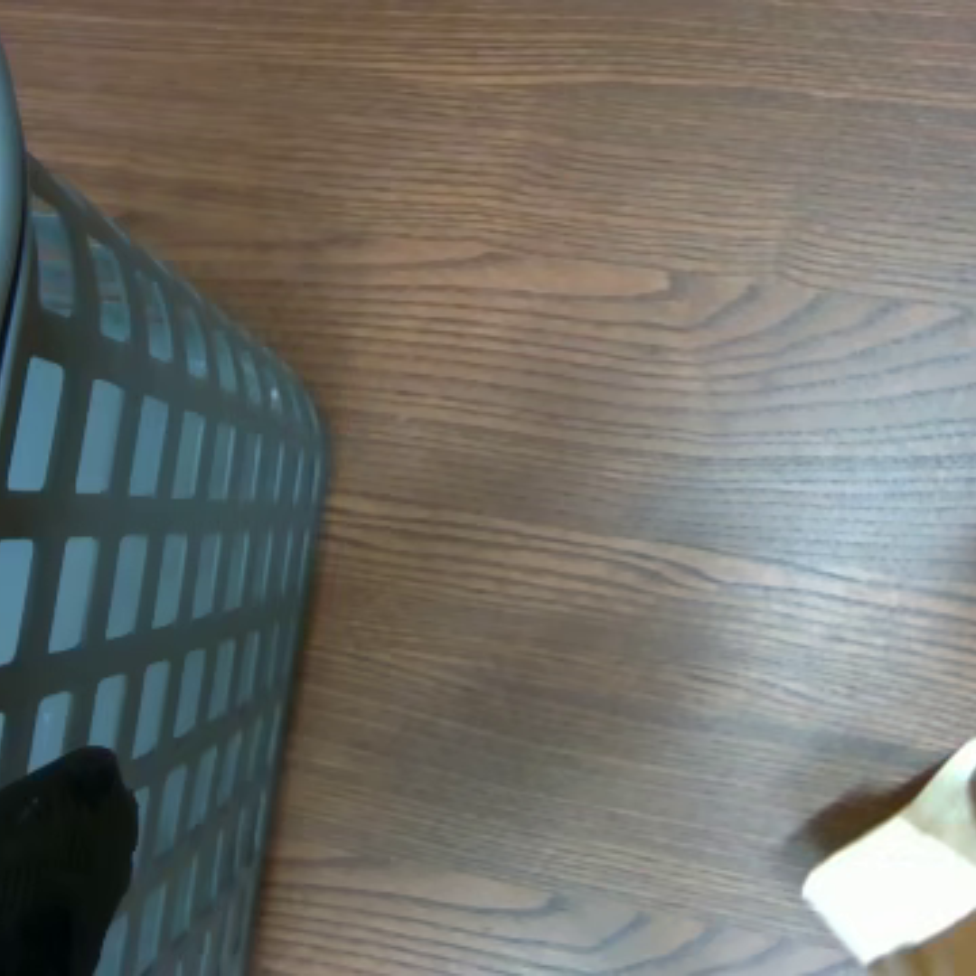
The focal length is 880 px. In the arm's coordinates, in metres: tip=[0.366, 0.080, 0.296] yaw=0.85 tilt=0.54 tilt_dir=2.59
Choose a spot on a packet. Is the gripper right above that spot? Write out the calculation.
Packet: at (952, 896)
Where the gripper would land: (628, 617)
Gap right in the picture ~ 0.136 m
Gap up in the picture ~ -0.111 m
Picture right, in the arm's axes = (cos(yaw), sin(yaw)) = (cos(0.85), sin(0.85)) = (0.660, 0.751)
Picture up, in the arm's axes = (-sin(yaw), cos(yaw)) = (-0.751, 0.660)
Move = gap right * picture right + gap up * picture up = 0.136 * (0.660, 0.751) + (-0.111) * (-0.751, 0.660) = (0.173, 0.029) m
New position = tip + move = (0.366, 0.080) + (0.173, 0.029) = (0.539, 0.109) m
Length of the move = sqrt(0.173**2 + 0.029**2) = 0.175 m
Lined up (within 0.02 m)? 0.175 >= 0.02, so no
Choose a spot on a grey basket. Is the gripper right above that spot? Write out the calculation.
Grey basket: at (12, 464)
Where the gripper would land: (628, 617)
Gap right in the picture ~ -0.113 m
Gap up in the picture ~ 0.043 m
Picture right, in the arm's axes = (cos(yaw), sin(yaw)) = (cos(0.85), sin(0.85)) = (0.660, 0.751)
Picture up, in the arm's axes = (-sin(yaw), cos(yaw)) = (-0.751, 0.660)
Move = gap right * picture right + gap up * picture up = -0.113 * (0.660, 0.751) + 0.043 * (-0.751, 0.660) = (-0.107, -0.056) m
New position = tip + move = (0.366, 0.080) + (-0.107, -0.056) = (0.259, 0.024) m
Length of the move = sqrt((-0.107)**2 + (-0.056)**2) = 0.121 m
Lined up (within 0.02 m)? 0.121 >= 0.02, so no
